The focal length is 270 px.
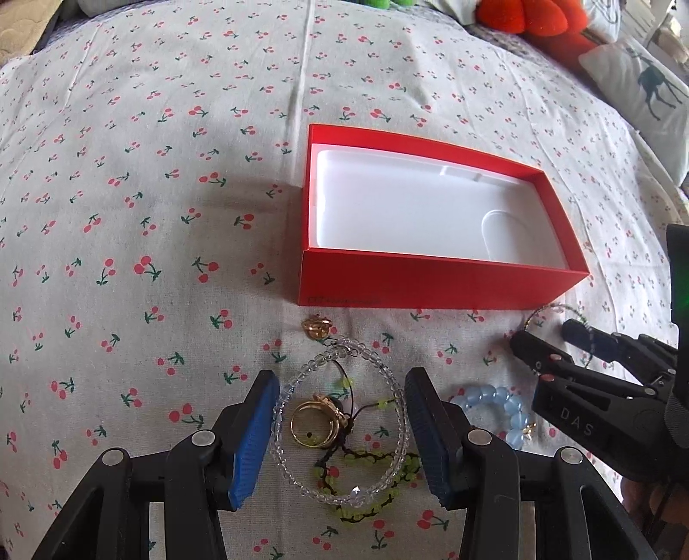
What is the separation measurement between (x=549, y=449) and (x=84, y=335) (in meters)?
0.303

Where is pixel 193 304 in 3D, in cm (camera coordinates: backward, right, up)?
(-16.1, -8.3, -0.8)

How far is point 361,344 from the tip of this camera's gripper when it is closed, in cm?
4.9

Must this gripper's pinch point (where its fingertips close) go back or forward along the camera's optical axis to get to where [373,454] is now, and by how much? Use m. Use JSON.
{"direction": "forward", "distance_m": 0.022}

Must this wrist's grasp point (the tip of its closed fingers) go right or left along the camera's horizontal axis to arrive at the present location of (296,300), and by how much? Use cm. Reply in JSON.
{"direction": "left", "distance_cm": 2.8}

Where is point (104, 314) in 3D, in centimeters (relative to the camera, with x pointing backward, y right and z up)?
(-14.6, -14.0, -1.4)

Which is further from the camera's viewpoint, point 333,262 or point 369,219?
point 369,219

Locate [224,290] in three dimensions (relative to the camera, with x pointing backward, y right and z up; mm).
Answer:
(-168, -67, 0)

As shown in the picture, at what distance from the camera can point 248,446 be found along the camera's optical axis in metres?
0.077

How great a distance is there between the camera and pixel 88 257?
0.508ft

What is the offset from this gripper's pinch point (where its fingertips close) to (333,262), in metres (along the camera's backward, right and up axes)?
(-0.011, -0.005, 0.047)

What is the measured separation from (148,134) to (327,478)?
281 millimetres

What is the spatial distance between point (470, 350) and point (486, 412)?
0.041 m

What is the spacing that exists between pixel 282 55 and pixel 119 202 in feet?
0.774

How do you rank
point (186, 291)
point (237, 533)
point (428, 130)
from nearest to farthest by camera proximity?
point (237, 533) < point (186, 291) < point (428, 130)

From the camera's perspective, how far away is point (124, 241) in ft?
0.540

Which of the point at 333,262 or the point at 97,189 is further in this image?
the point at 97,189

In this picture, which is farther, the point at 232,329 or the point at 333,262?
the point at 232,329

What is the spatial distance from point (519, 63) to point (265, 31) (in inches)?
16.05

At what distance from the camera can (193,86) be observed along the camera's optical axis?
0.236m

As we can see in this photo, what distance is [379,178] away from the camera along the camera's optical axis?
18.8 centimetres

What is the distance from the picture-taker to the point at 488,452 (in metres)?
0.067

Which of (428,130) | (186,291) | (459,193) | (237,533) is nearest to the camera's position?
(237,533)

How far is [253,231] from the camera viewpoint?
0.624 feet

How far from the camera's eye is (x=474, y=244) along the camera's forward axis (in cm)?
18.3

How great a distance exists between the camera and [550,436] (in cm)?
16.8

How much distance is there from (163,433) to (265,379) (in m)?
0.078
